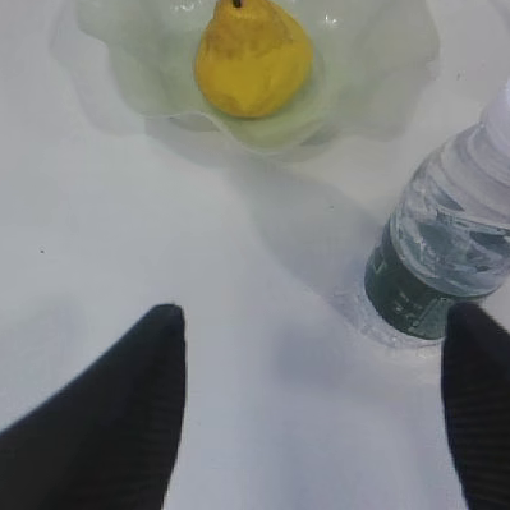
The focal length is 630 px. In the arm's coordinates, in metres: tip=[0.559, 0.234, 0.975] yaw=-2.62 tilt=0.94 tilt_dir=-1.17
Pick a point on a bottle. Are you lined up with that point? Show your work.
Bottle: at (469, 219)
Where the gripper would land if lowered vertically: (232, 494)
Gap right in the picture ≈ 0.075 m
Gap up in the picture ≈ 0.085 m
Picture right, in the arm's axes = (cos(yaw), sin(yaw)) = (cos(-2.62), sin(-2.62)) = (-0.867, -0.498)
Picture up, in the arm's axes = (-sin(yaw), cos(yaw)) = (0.498, -0.867)
Move = gap right · picture right + gap up · picture up = 0.075 · (-0.867, -0.498) + 0.085 · (0.498, -0.867) = (-0.023, -0.111) m
Target = tip + move = (0.559, 0.234) + (-0.023, -0.111) = (0.536, 0.123) m
Length of the move = √((-0.023)² + (-0.111)²) = 0.113 m
Lined up (within 0.02 m)? 0.113 ≥ 0.02, so no
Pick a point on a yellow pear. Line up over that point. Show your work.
Yellow pear: at (256, 53)
Where the gripper would land if lowered vertically: (232, 494)
Gap right in the picture ≈ -0.008 m, ignoring height (the point only appears right of the landing spot because of the viewpoint)
Gap up in the picture ≈ 0.219 m
Picture right, in the arm's axes = (cos(yaw), sin(yaw)) = (cos(-2.62), sin(-2.62)) = (-0.867, -0.498)
Picture up, in the arm's axes = (-sin(yaw), cos(yaw)) = (0.498, -0.867)
Move = gap right · picture right + gap up · picture up = -0.008 · (-0.867, -0.498) + 0.219 · (0.498, -0.867) = (0.116, -0.186) m
Target = tip + move = (0.559, 0.234) + (0.116, -0.186) = (0.675, 0.048) m
Length of the move = √(0.116² + (-0.186)²) = 0.219 m
Lined up to begin with (within 0.02 m)? 0.219 ≥ 0.02, so no
